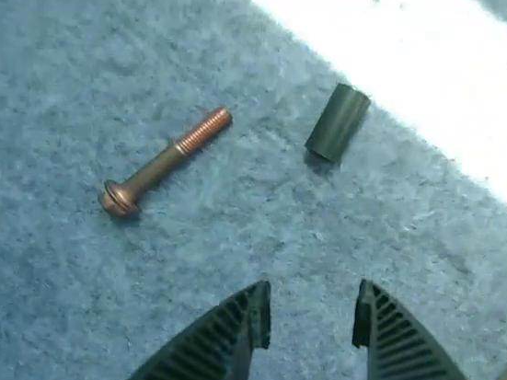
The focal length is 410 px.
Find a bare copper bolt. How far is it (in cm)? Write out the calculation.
Location: (118, 199)
Edges: (104, 207), (216, 134)
Span in the image = √((216 − 104)² + (207 − 134)²) = 134 px
Real span ≈ 6.3 cm
Depth = focal length × real span / span in the image = 410 × 6.3 / 134 = 19.3 cm
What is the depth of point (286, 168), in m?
0.21
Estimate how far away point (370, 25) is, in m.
0.20
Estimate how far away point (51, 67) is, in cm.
20.3
